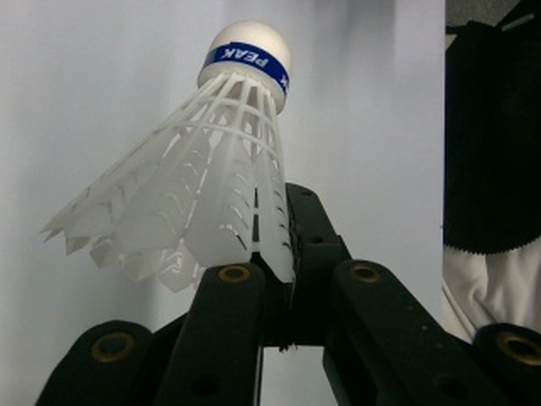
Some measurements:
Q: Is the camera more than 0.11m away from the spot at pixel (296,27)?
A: yes
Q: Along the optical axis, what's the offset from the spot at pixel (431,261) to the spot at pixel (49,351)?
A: -0.050m
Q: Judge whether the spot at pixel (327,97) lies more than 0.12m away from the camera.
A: yes
